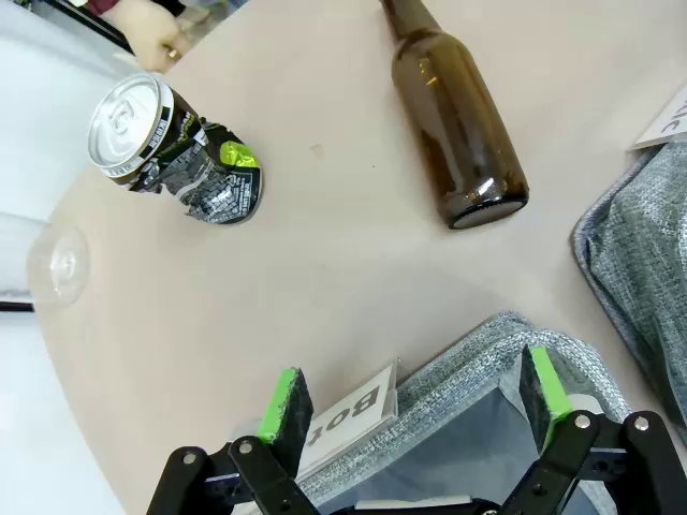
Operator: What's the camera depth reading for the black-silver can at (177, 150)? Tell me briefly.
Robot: 7.6 inches, roughly.
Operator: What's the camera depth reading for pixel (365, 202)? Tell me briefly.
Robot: 10.4 inches, roughly.
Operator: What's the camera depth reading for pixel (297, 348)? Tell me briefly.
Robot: 10.6 inches, roughly.
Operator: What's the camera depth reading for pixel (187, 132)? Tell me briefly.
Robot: 7.5 inches, roughly.
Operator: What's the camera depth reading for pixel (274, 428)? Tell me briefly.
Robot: 4.1 inches, roughly.
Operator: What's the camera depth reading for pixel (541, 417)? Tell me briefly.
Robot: 4.0 inches, roughly.
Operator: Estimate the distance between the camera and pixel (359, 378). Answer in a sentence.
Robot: Pixel (359, 378) sits about 10.1 inches away.
